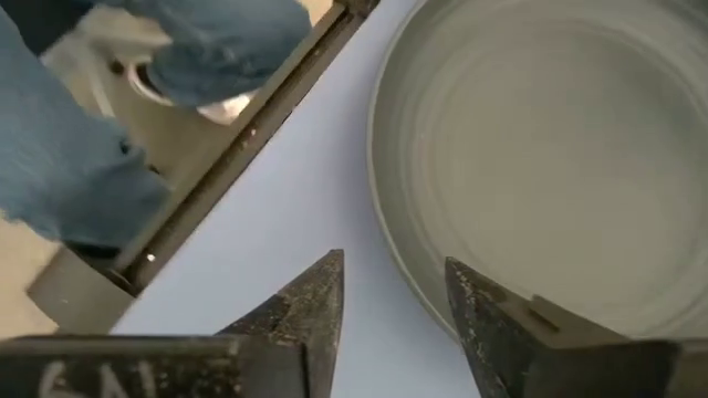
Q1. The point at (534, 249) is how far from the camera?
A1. approx. 16.7 centimetres

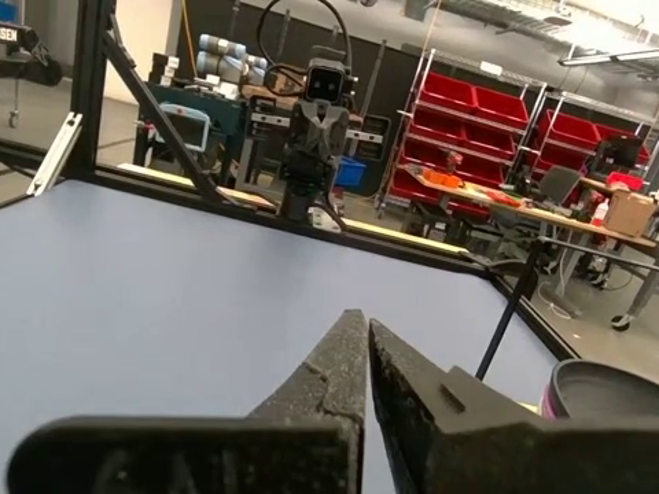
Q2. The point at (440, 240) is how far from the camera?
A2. approx. 267.4 centimetres

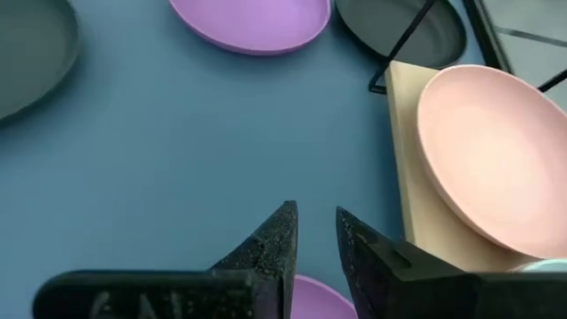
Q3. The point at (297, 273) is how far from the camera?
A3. approx. 24.6 centimetres

